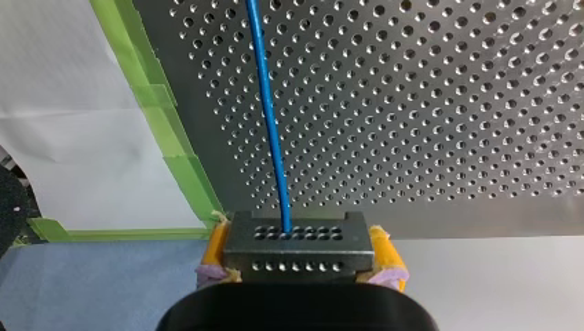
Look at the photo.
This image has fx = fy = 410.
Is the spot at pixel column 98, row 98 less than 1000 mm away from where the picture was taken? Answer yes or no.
yes

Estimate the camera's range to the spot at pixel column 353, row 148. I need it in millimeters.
roughly 421 mm

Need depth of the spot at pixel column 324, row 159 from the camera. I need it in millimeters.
roughly 437 mm

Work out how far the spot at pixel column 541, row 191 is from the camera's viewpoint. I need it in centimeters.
roughly 41.6 cm

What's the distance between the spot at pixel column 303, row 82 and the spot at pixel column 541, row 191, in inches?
roughly 10.3 in

